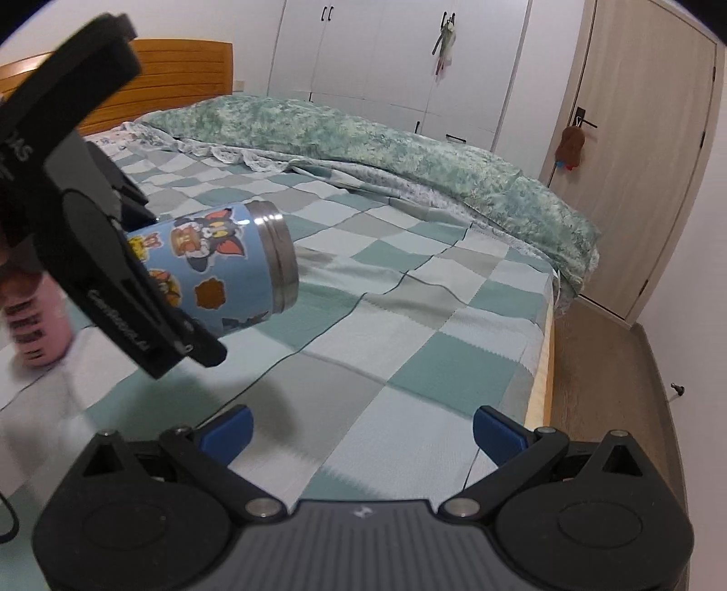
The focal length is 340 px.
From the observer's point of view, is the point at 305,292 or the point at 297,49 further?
the point at 297,49

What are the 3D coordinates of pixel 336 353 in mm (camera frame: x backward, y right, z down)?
(-327, -29, 26)

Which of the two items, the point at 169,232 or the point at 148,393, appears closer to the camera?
the point at 169,232

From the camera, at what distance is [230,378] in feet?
0.930

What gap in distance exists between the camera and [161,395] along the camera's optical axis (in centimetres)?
24.9

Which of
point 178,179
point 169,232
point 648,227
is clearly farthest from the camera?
point 648,227

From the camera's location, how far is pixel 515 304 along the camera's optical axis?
44.8cm

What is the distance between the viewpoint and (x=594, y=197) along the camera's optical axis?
143.5 cm

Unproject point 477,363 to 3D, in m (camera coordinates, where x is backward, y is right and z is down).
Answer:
(-0.338, 0.116, 0.037)

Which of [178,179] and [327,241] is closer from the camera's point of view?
[327,241]

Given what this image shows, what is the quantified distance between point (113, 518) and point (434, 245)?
604 millimetres

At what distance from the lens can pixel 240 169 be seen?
816mm

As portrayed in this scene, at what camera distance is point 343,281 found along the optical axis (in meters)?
0.434

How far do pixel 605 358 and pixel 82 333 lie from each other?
189.1 cm

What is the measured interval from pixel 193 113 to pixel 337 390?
1.476 metres

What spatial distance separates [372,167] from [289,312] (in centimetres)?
56.0

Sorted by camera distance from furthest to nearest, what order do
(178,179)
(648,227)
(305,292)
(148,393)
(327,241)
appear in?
(648,227) > (178,179) > (327,241) > (305,292) > (148,393)

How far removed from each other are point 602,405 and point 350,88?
2.231m

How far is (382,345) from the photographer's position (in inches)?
13.51

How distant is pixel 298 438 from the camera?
242 millimetres

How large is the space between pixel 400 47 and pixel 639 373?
226.6 centimetres

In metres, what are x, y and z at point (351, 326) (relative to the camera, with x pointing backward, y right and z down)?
(-0.364, -0.017, -0.001)

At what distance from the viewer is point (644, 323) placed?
4.955ft
